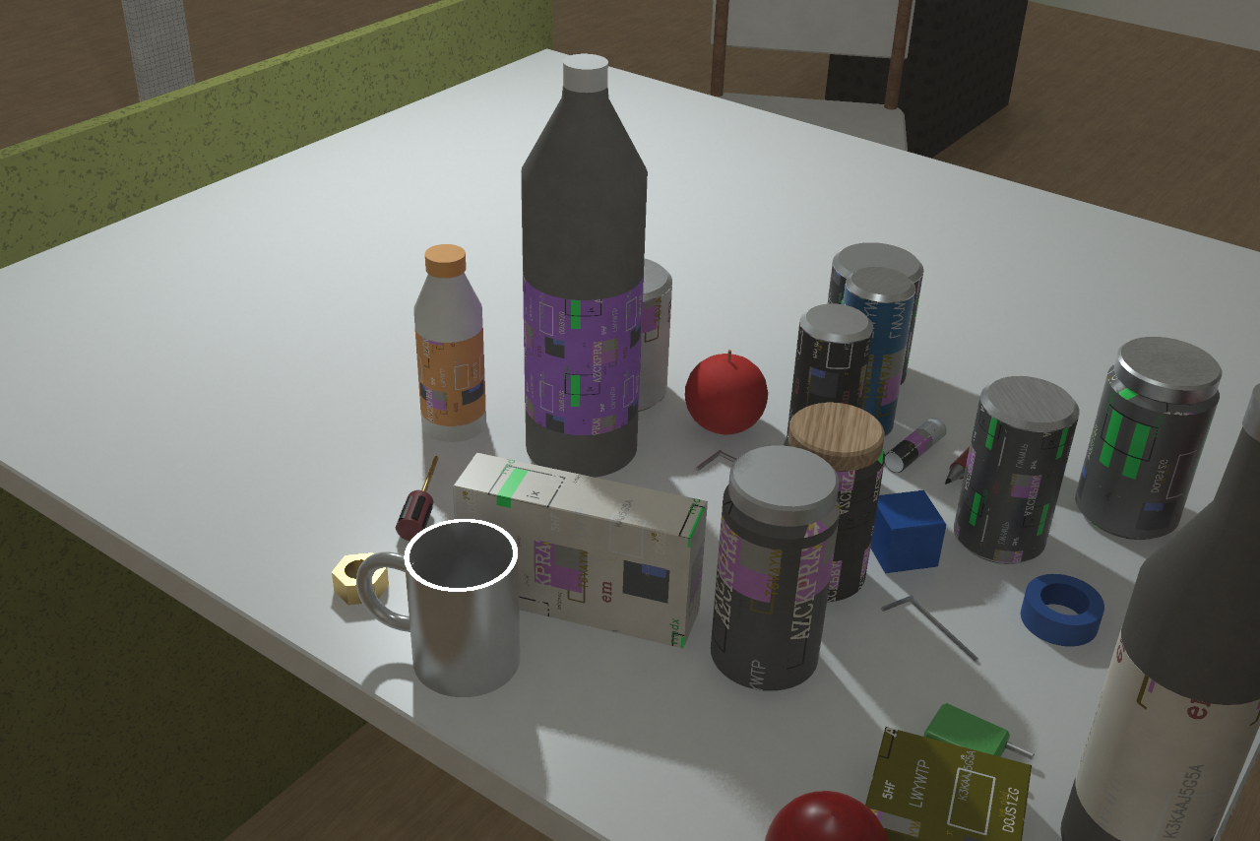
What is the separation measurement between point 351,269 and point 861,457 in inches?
24.85

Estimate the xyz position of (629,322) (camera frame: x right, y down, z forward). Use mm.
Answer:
(0, -71, 986)

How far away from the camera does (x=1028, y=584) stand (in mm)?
927

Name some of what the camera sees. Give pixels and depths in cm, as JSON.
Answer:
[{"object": "jar", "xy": [1148, 437], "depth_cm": 94.7}]

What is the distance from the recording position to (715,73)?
2971 mm

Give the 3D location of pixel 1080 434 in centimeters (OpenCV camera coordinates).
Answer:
(36.7, 1.2, 111.2)

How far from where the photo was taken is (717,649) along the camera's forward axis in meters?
0.865

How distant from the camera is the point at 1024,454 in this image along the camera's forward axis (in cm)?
91.6

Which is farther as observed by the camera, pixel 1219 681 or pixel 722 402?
pixel 722 402

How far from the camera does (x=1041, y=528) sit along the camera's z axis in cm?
95.8

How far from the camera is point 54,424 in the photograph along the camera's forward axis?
42.63 inches

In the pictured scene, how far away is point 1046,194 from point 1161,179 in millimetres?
2585

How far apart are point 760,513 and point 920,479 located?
0.309 m

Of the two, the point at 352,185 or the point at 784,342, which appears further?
the point at 352,185

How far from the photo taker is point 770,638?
32.70 inches

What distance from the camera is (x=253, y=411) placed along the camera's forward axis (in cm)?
110.7

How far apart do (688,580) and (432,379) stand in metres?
0.298

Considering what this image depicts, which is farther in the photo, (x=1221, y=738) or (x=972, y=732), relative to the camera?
(x=972, y=732)
